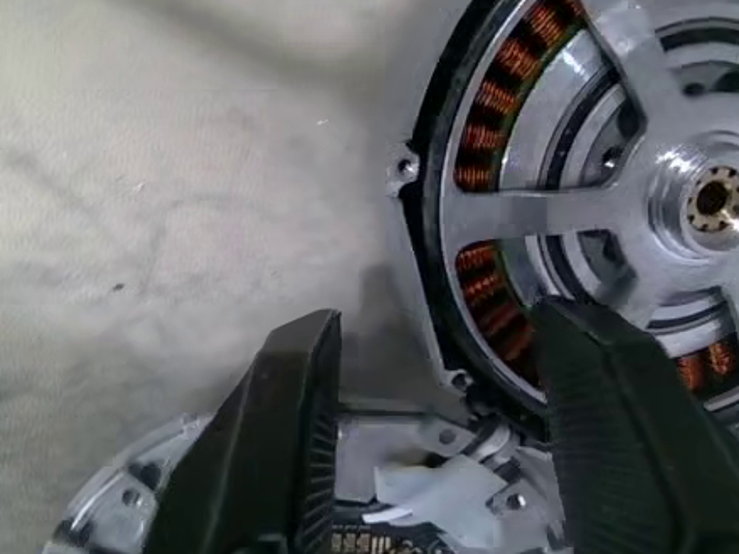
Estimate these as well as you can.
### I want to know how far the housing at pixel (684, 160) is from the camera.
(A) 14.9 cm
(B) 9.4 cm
(B) 9.4 cm

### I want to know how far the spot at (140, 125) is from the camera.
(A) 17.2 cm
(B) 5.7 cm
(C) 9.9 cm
(C) 9.9 cm

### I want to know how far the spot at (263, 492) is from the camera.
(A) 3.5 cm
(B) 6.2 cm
(B) 6.2 cm

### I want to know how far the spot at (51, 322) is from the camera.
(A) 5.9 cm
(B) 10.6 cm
(B) 10.6 cm

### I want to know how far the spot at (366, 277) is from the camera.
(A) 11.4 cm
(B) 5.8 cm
(A) 11.4 cm

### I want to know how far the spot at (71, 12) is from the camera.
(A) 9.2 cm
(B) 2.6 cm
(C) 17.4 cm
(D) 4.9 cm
(A) 9.2 cm

